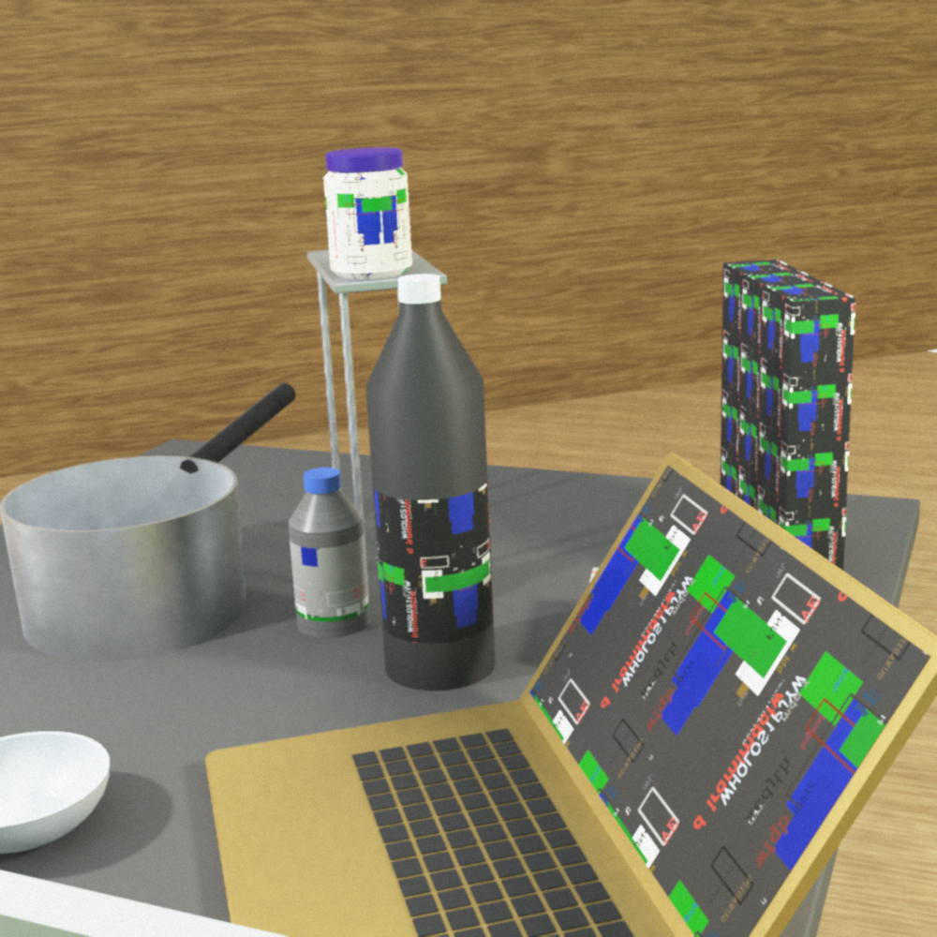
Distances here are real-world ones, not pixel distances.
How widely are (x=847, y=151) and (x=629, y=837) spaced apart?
4408 millimetres

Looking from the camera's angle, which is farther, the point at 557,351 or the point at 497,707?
the point at 557,351

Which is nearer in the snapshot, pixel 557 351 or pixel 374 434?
pixel 374 434

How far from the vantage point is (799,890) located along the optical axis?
0.675 m

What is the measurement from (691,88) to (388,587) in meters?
3.859

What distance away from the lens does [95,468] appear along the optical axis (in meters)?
1.262

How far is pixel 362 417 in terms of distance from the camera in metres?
4.498

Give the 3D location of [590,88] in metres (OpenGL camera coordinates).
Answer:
(0.398, 1.238, -4.443)

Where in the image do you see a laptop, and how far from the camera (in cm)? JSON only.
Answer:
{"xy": [606, 757], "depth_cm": 86.9}

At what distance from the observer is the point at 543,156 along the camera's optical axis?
175.38 inches

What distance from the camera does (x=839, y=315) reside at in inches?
42.47

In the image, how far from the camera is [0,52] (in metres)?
3.838

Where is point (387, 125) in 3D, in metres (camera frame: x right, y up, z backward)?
(-0.253, 1.072, -4.256)

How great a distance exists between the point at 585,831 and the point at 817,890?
140 mm

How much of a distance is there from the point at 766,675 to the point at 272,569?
0.640m

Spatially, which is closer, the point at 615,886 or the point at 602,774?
the point at 615,886

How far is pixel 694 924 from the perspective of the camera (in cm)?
72.6

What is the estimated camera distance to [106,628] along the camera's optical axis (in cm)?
111.2

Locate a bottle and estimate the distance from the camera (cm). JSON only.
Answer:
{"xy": [328, 559], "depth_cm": 112.5}
